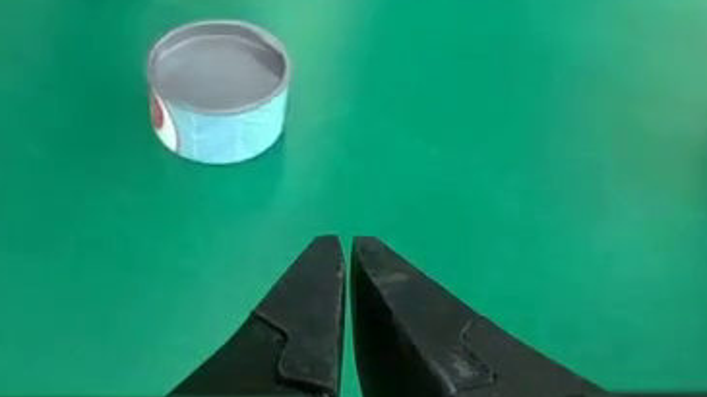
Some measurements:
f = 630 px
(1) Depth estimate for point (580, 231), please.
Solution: 28.4 cm.
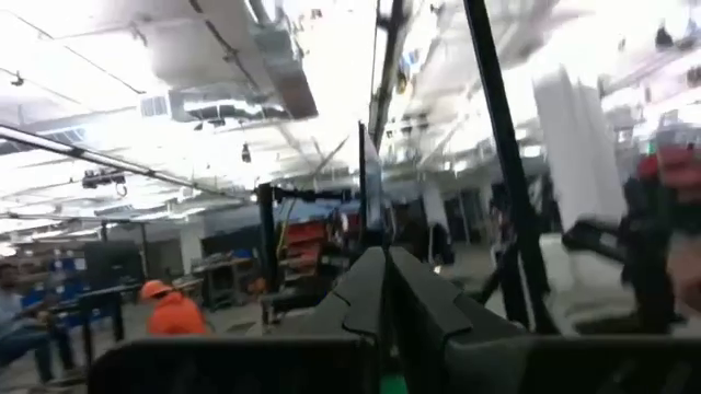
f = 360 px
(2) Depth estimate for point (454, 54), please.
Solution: 386.2 cm.
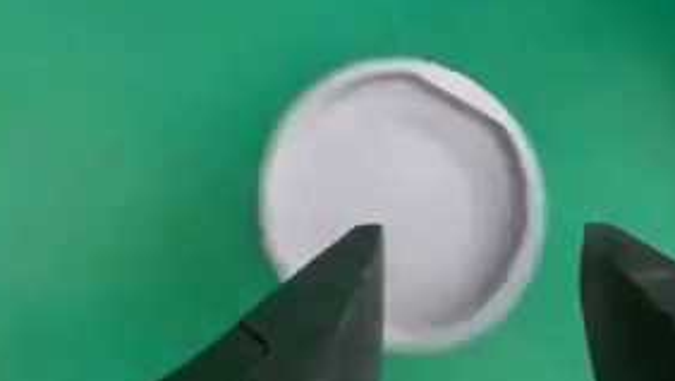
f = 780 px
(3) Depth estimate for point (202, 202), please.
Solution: 20.3 cm.
